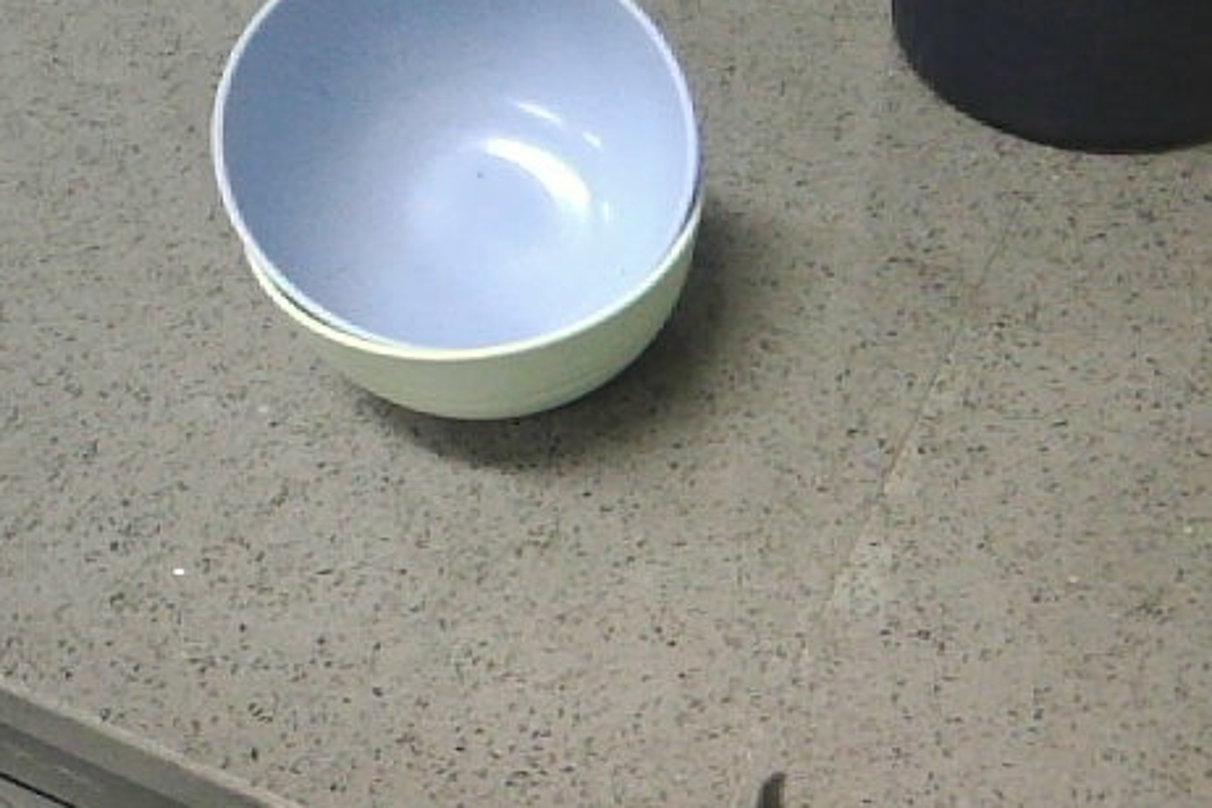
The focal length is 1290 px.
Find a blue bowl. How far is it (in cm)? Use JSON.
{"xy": [457, 169], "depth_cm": 40.9}
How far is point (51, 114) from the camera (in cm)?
49.5
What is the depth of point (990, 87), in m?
0.46
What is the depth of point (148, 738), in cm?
34.4
